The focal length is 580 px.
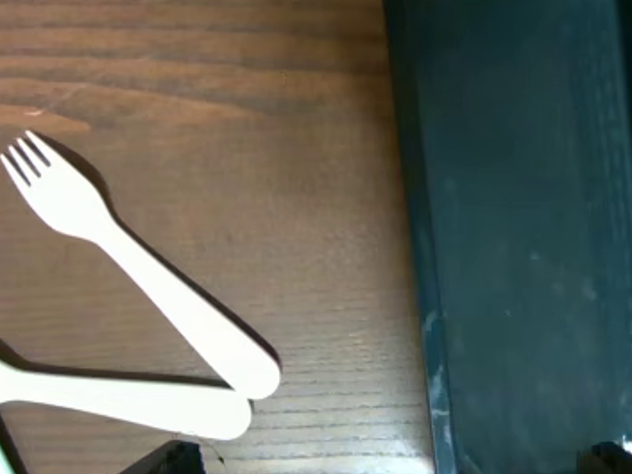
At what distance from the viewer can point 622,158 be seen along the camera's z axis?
257 millimetres

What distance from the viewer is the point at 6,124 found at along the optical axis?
278 millimetres

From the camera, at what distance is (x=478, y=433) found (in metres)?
0.259

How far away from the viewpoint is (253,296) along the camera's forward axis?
270 millimetres

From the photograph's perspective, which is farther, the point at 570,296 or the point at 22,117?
the point at 22,117

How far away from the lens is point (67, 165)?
0.272m

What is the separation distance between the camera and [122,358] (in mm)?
273

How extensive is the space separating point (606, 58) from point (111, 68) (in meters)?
0.224

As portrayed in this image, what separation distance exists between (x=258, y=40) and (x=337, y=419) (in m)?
0.177

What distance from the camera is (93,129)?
10.85 inches

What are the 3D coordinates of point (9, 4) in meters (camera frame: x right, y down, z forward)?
(-0.134, -0.103, 0.279)

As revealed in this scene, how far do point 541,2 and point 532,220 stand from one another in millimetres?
99

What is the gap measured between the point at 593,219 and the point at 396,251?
9.3 centimetres

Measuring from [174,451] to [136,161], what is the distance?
0.207 m

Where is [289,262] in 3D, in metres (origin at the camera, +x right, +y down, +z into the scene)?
(-0.011, 0.012, 0.269)

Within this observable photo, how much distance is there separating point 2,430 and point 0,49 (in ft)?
0.562

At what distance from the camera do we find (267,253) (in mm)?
270

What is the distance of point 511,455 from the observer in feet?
0.848

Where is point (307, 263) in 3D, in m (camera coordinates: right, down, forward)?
(-0.003, 0.013, 0.269)
